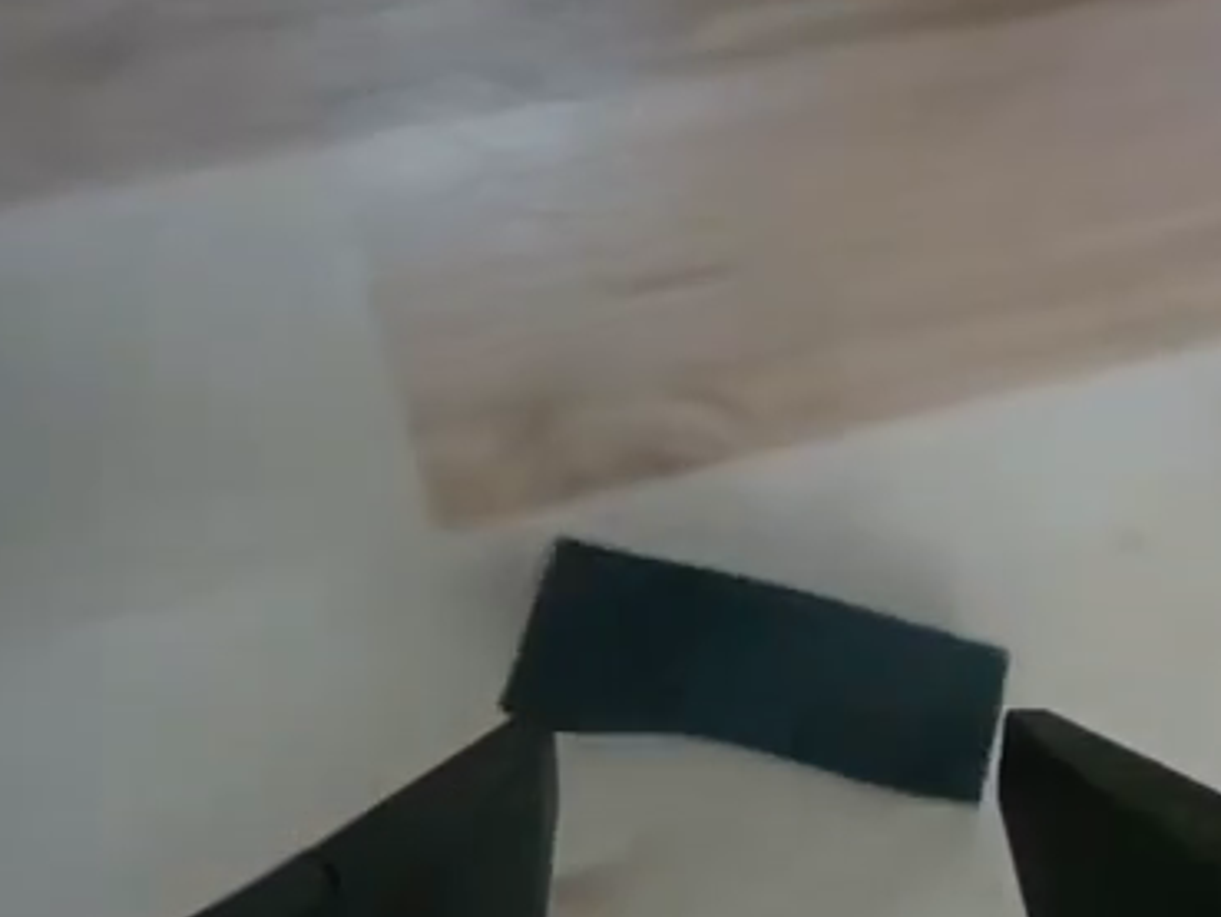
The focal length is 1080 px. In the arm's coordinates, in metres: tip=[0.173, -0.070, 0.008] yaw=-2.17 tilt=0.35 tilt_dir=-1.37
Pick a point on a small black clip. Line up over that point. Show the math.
Small black clip: at (752, 673)
Going straight down, the gripper lands at: (742, 717)
Gap right in the image ≈ 0.002 m
Gap up in the image ≈ 0.005 m
Image right, in the arm's axes = (cos(yaw), sin(yaw)) = (cos(-2.17), sin(-2.17)) = (-0.564, -0.826)
Image up, in the arm's axes = (-sin(yaw), cos(yaw)) = (0.826, -0.564)
Move = gap right · image right + gap up · image up = 0.002 · (-0.564, -0.826) + 0.005 · (0.826, -0.564) = (0.003, -0.004) m
Goal = tip + move = (0.173, -0.070) + (0.003, -0.004) = (0.176, -0.074) m
Length of the move = √(0.003² + (-0.004)²) = 0.005 m
Lined up to begin with (within 0.02 m)? 0.005 < 0.02, so yes
